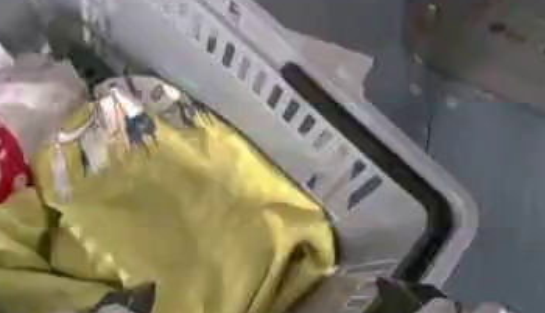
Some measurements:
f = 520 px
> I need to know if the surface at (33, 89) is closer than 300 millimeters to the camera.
No
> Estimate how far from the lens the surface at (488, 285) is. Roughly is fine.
The distance between the lens and the surface at (488, 285) is 570 millimeters.
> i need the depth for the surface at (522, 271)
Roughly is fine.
The range from the camera to the surface at (522, 271) is 584 millimeters.
